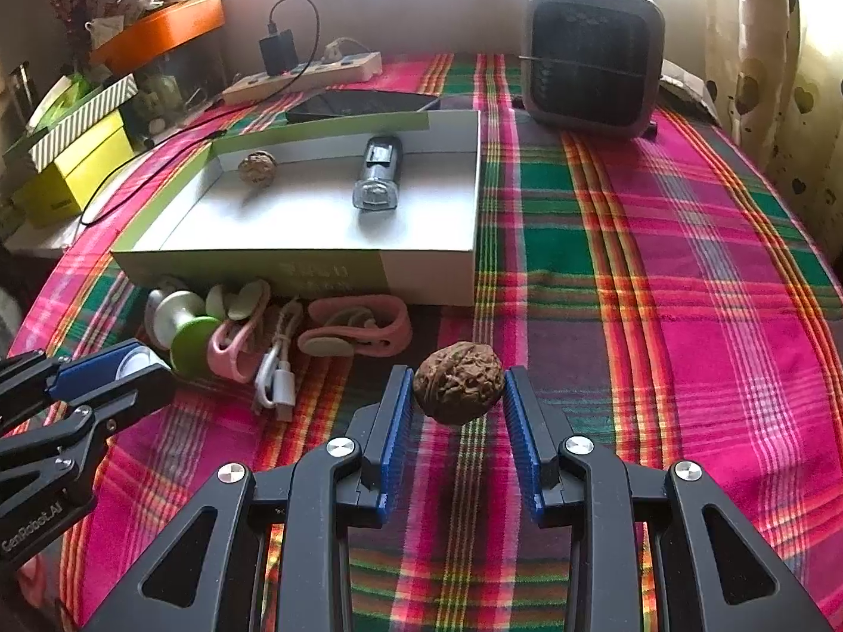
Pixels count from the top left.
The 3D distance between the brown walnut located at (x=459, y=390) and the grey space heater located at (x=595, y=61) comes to 10.3 in.
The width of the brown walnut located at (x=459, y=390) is 1.2 in.
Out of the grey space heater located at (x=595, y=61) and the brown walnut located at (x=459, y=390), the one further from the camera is the grey space heater.
